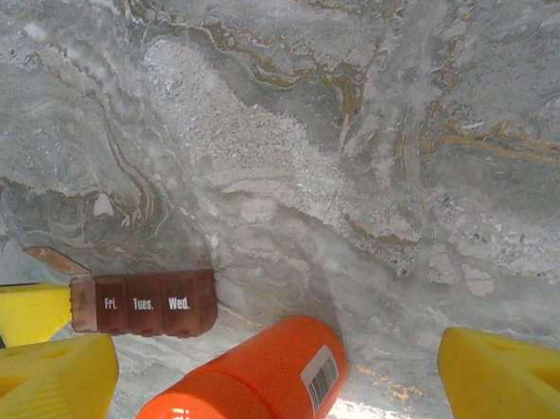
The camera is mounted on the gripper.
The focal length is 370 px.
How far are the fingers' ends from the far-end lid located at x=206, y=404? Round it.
4 cm.
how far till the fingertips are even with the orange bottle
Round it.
3 cm.
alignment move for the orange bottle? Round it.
Left 0 cm, then down 5 cm.
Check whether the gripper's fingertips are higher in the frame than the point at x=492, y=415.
Yes.
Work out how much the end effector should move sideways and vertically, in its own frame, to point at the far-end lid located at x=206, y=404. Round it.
Left 2 cm, then down 3 cm.
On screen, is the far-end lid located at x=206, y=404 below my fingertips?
Yes.
